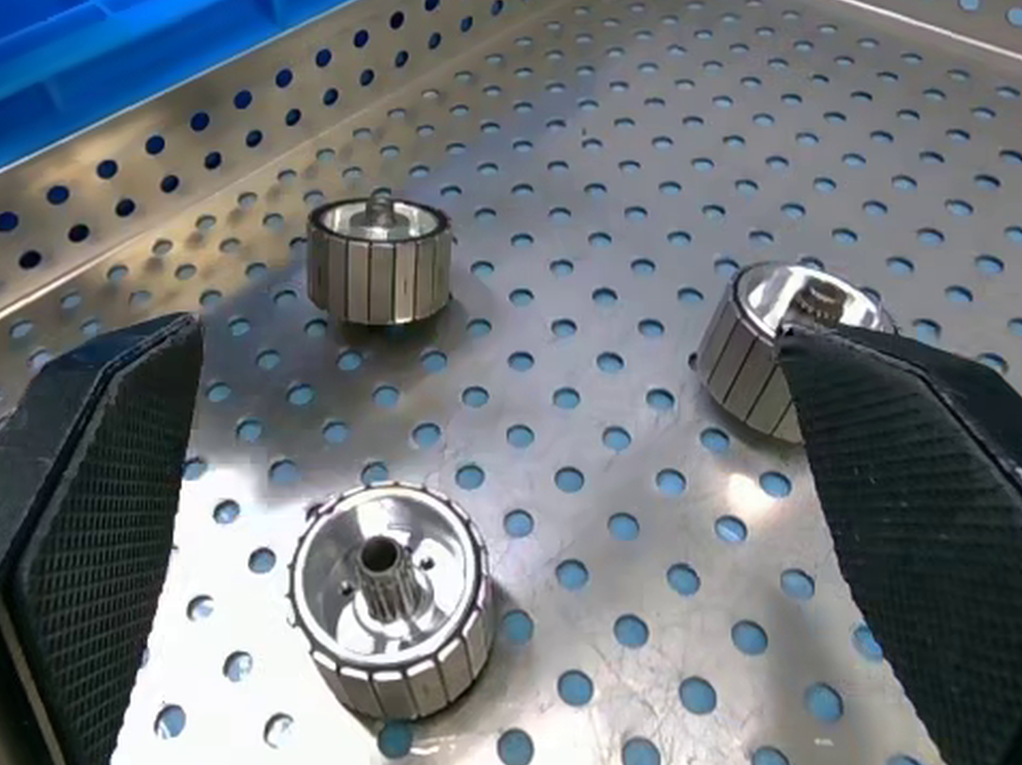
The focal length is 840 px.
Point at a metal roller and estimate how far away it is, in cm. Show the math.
Pixel: (377, 248)
Endpoints: (308, 260), (450, 260)
Size in the image = 450 - 308 = 142 px
Physical size ≈ 3.4 cm
Distance from the camera = focal length × physical size / size in the image = 840 × 3.4 / 142 = 20.1 cm
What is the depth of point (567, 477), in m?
0.182
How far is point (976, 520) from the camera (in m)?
0.067
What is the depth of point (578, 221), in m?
0.236
